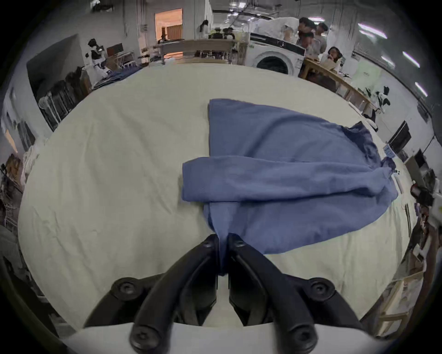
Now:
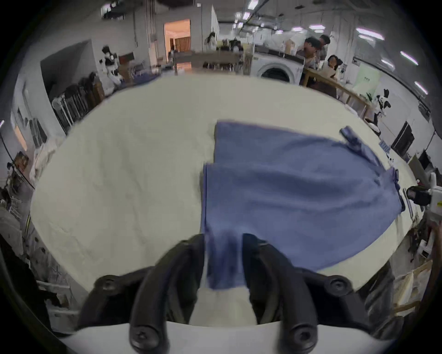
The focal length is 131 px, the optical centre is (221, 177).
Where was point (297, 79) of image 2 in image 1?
[296, 71]
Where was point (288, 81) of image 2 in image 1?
[286, 72]
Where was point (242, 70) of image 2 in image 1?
[236, 59]
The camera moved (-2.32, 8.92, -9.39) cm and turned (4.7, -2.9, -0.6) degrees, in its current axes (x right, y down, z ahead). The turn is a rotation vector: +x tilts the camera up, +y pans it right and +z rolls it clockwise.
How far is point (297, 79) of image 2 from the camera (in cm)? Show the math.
In image 1: (296, 71)
Lens distortion: too large to triangulate
Depth by eye ≈ 104.1 cm
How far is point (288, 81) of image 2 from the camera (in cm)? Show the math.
In image 1: (286, 72)
Lens distortion: too large to triangulate
Depth by eye ≈ 109.1 cm
